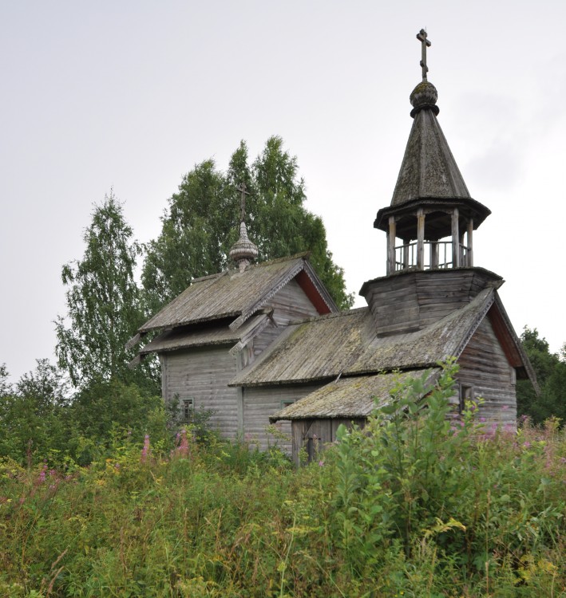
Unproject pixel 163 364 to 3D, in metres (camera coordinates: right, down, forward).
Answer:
(-4.51, 2.48, 21.08)

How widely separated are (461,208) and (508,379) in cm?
519

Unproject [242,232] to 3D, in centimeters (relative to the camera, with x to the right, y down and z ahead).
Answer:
(-178, -292, 2450)

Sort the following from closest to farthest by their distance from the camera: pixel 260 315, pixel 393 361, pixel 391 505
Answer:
pixel 391 505 → pixel 393 361 → pixel 260 315

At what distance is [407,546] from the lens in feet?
13.8

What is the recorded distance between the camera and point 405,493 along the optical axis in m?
4.23

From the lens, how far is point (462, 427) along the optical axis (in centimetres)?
471

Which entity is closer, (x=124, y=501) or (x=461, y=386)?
(x=124, y=501)

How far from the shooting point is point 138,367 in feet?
95.0

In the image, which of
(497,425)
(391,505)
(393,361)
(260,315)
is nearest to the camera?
(391,505)

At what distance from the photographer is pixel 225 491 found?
6.40 m

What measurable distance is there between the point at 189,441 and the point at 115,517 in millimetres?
5820

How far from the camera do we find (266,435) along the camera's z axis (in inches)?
667

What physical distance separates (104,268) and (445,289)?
1924cm

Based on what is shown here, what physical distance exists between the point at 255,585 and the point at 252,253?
67.2ft

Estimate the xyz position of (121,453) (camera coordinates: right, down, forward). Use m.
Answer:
(-3.23, 3.10, 11.21)

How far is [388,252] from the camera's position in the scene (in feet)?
54.1

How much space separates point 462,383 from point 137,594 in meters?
11.8

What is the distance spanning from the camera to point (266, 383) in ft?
54.3

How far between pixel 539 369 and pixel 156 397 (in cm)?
3468

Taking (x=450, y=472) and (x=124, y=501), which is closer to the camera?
(x=450, y=472)

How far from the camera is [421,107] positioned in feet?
58.5

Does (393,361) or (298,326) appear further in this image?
(298,326)
